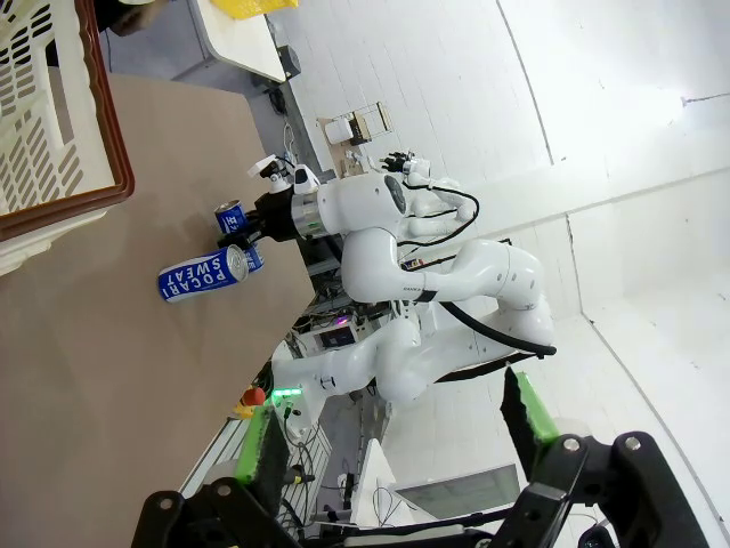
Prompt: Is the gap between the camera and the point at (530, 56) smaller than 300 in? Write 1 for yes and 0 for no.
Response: 1

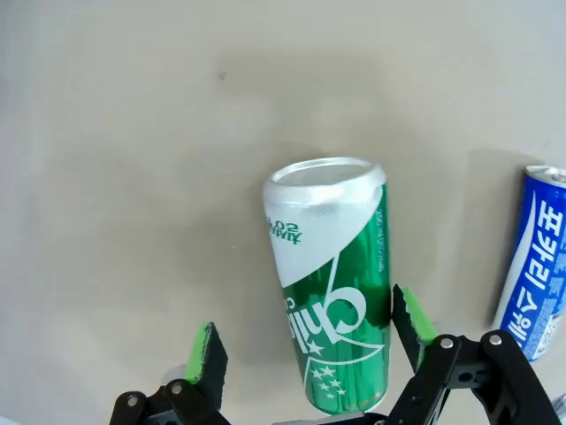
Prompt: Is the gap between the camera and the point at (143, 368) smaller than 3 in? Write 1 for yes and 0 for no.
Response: 0

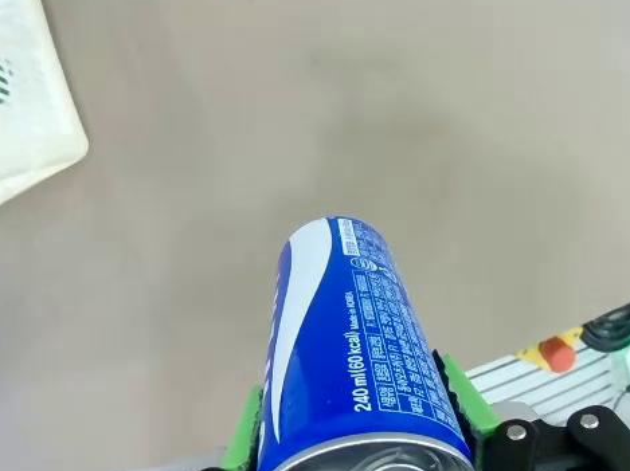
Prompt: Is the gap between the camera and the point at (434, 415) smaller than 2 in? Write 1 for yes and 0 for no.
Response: 0

